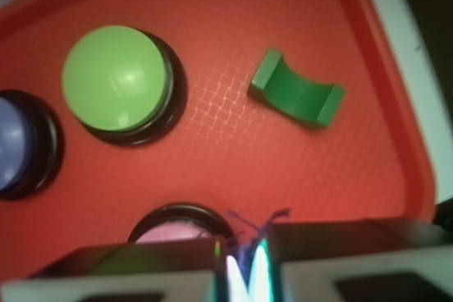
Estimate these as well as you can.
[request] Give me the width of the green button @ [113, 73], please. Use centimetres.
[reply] It measures about 6.8 cm.
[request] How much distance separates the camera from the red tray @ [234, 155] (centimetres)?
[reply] About 20.8 cm.
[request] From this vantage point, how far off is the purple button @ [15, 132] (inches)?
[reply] Estimated at 6.7 in.
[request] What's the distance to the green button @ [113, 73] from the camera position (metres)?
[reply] The camera is 0.169 m from the green button @ [113, 73].
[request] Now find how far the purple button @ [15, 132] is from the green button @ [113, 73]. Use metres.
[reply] Best guess: 0.081 m.
